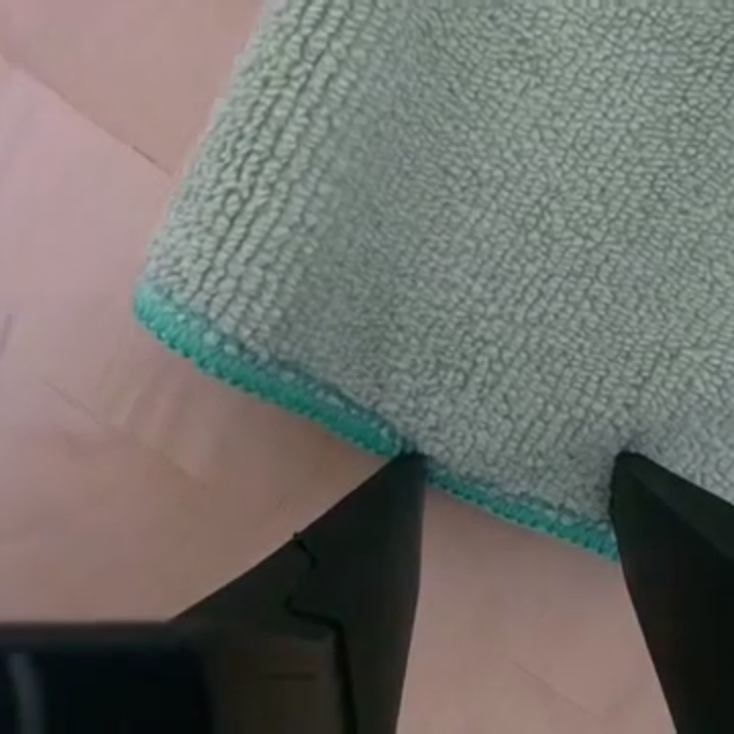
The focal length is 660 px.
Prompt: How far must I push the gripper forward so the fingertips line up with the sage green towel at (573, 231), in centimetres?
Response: 0.9

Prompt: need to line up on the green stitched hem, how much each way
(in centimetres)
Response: left: 3.7, then up: 2.0

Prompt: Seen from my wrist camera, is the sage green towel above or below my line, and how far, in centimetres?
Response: up: 4.1

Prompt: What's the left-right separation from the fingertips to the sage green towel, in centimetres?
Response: right: 0.8

